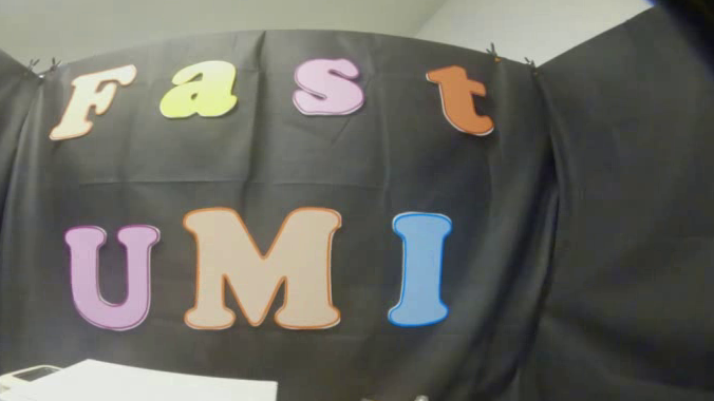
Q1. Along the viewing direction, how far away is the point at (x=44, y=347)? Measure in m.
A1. Looks like 0.513 metres.

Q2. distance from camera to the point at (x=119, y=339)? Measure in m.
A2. About 0.583 metres from the camera.

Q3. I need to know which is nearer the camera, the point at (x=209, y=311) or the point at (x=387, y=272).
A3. The point at (x=209, y=311) is nearer.

